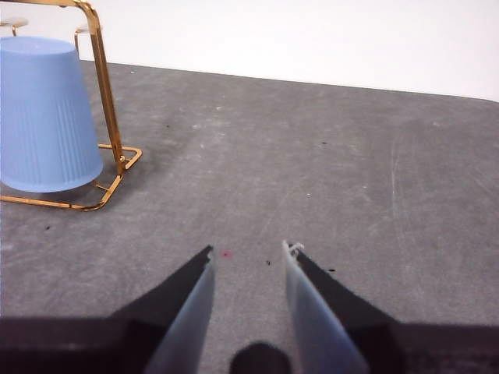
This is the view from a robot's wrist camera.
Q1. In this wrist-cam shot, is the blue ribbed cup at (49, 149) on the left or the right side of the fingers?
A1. Left

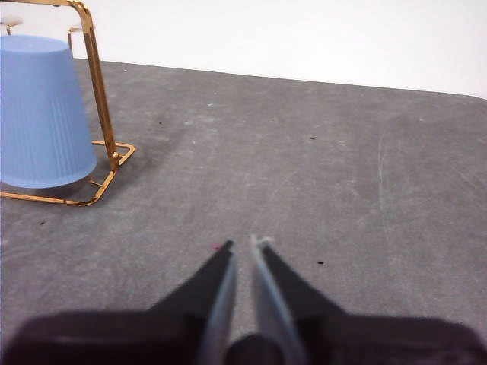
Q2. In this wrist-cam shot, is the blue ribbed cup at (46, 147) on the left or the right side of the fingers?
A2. Left

